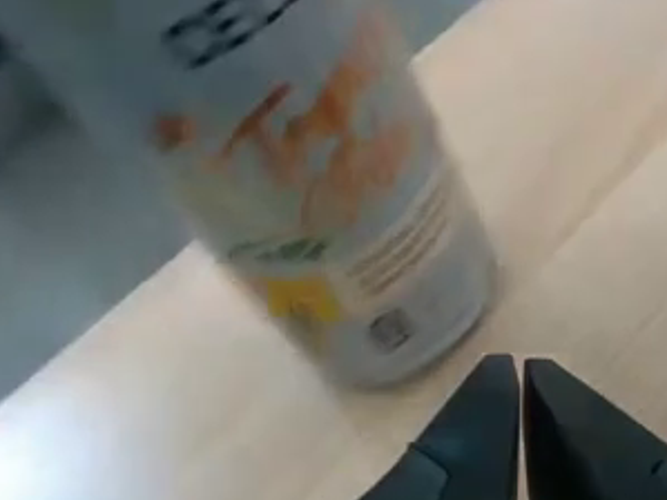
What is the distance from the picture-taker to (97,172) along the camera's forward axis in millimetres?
2402

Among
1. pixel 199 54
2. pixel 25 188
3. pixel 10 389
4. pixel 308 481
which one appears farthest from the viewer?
pixel 25 188

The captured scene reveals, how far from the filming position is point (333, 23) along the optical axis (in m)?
0.115

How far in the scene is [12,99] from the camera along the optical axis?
301.7cm

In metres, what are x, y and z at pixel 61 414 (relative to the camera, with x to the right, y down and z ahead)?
(-0.076, 0.047, 0.221)

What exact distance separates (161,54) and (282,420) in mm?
102

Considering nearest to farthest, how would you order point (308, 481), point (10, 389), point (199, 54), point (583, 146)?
point (199, 54)
point (308, 481)
point (583, 146)
point (10, 389)

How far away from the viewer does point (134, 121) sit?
0.119 m

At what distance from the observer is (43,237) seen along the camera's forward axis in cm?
229.9

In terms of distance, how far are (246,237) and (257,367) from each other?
0.069 metres

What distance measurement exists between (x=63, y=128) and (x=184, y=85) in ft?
9.032

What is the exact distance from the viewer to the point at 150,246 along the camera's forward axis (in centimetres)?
203.5

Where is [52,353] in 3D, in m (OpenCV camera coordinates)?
(-0.689, 0.261, 1.937)

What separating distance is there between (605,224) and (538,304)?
0.028 metres

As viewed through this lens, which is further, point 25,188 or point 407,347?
point 25,188

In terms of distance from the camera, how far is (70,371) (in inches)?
9.11

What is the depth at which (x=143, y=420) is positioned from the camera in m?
0.204

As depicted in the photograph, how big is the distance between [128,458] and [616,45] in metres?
0.185

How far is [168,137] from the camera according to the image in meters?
0.121

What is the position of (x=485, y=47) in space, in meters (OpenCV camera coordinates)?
(0.052, -0.069, 0.244)

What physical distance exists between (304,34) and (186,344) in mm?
124

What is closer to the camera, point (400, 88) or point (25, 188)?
point (400, 88)

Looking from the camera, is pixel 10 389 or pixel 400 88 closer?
pixel 400 88
